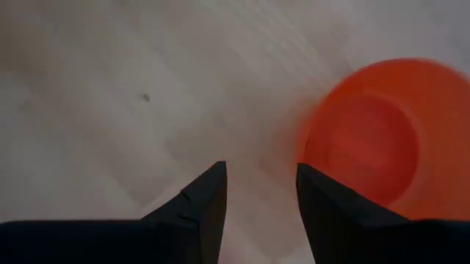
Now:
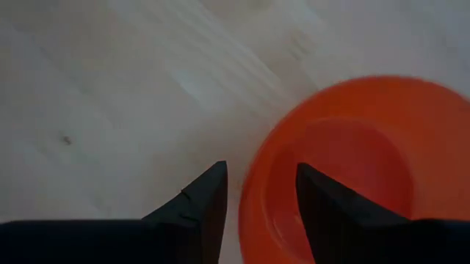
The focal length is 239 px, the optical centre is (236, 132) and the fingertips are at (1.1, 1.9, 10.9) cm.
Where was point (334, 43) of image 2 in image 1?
[368, 31]
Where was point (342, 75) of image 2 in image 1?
[373, 57]
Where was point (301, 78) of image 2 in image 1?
[339, 57]
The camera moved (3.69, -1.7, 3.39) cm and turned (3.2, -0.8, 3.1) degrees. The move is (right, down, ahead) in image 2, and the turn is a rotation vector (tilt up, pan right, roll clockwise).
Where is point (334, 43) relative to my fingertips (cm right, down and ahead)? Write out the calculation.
In image 1: (368, 31)
Lens distortion: small
Without the rotation = (368, 31) rotated by (-3.2, 0.8, -3.1) degrees = (364, 39)
Disparity in x = 364 - 334 = 30 px
Pixels from centre = 364 - 236 = 128 px
Depth = (focal length × move right - pixels from centre × move ahead) / disparity = (239 × 3.69 - 128 × 3.39) / 30 = (881.91 - 433.92) / 30 = 447.99 / 30 = 14.9 cm
Right of the camera = (x - centre x) × depth / focal length = (334 - 236) × 14.9 / 239 = 6.1 cm
Down from the camera = (y - centre y) × depth / focal length = (43 - 132) × 14.9 / 239 = -5.5 cm
Offset = (right, down, depth) - fingertips = (6.1, -5.5, 14.9) - (1.1, 1.9, 10.9) = (5.0, -7.4, 4.0) cm
Would the fingertips close on that exact spot? no
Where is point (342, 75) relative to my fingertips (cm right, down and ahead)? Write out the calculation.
In image 1: (373, 57)
Lens distortion: small
Without the rotation = (373, 57) rotated by (-3.2, 0.8, -3.1) degrees = (371, 64)
Disparity in x = 371 - 342 = 29 px
Pixels from centre = 371 - 236 = 135 px
Depth = (focal length × move right - pixels from centre × move ahead) / disparity = (239 × 3.69 - 135 × 3.39) / 29 = (881.91 - 457.65) / 29 = 424.26 / 29 = 14.6 cm
Right of the camera = (x - centre x) × depth / focal length = (342 - 236) × 14.6 / 239 = 6.5 cm
Down from the camera = (y - centre y) × depth / focal length = (75 - 132) × 14.6 / 239 = -3.5 cm
Offset = (right, down, depth) - fingertips = (6.5, -3.5, 14.6) - (1.1, 1.9, 10.9) = (5.4, -5.4, 3.7) cm
Would the fingertips close on that exact spot? no
